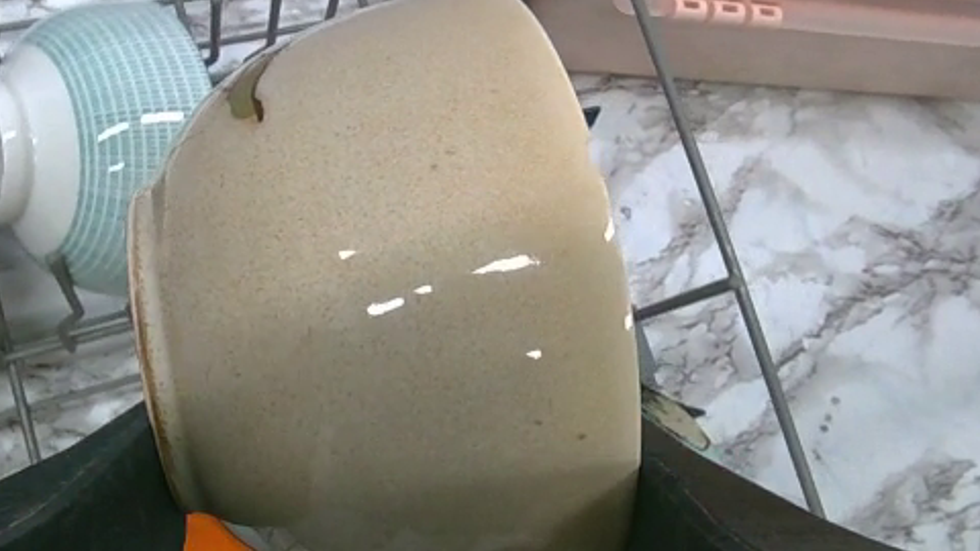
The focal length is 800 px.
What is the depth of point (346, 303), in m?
0.10
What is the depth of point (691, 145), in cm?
28.7
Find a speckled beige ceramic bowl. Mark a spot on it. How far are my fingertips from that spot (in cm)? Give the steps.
Where the fingertips would meet: pixel (391, 405), depth ≈ 14.9 cm
Speckled beige ceramic bowl: pixel (382, 294), depth ≈ 10.0 cm
Forward = object depth − fingertip depth = 10.0 − 14.9 = -4.9 cm
Right of the fingertips ≈ 0.1 cm
Down from the fingertips ≈ -2.0 cm
Distance = √(forward² + right² + down²) = √((-4.9)² + 0.1² + (-2.0)²) = 5.3 cm
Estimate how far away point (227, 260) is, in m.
0.10
